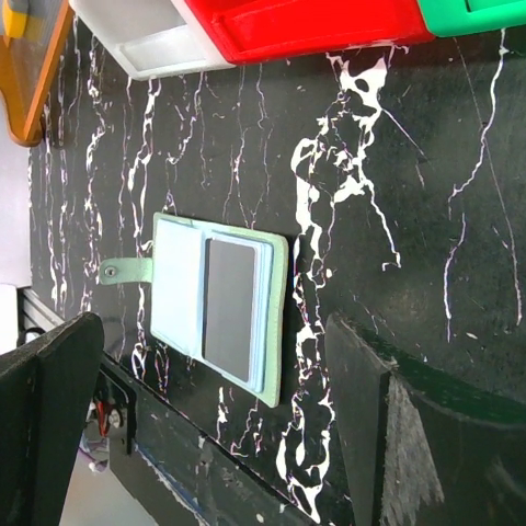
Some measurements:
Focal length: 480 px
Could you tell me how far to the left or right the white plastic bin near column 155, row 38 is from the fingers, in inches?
Left: 1.6 inches.

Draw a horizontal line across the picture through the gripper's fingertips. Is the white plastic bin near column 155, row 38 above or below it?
Above.

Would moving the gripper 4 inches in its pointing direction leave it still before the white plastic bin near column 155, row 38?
Yep.

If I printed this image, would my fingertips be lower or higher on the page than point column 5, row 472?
Higher.

